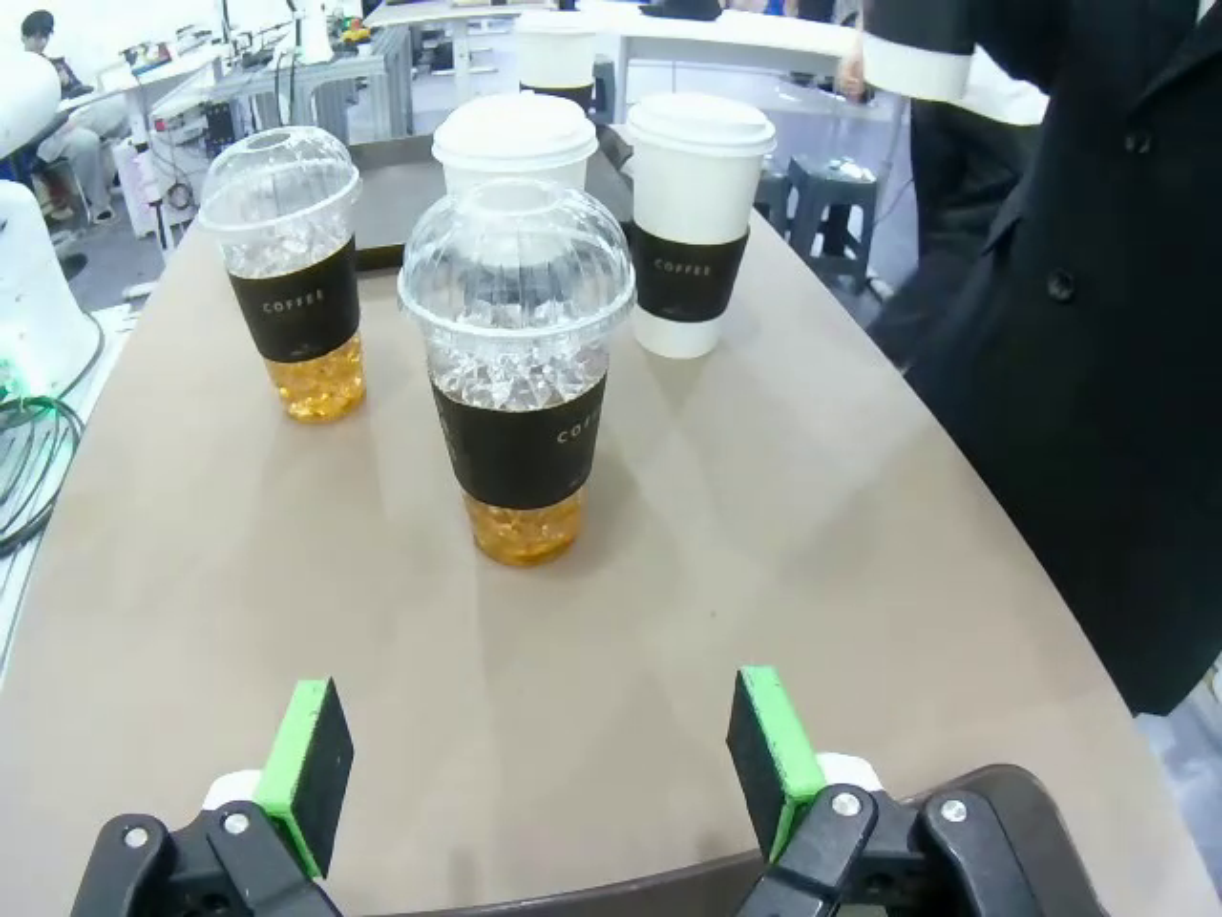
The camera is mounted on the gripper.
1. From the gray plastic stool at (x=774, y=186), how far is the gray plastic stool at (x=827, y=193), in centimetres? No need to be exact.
20 cm
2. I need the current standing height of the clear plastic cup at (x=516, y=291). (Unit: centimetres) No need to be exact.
18 cm
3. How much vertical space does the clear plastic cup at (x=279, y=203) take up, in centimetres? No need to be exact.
18 cm
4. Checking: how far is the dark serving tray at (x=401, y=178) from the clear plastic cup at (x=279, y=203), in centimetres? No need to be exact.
43 cm
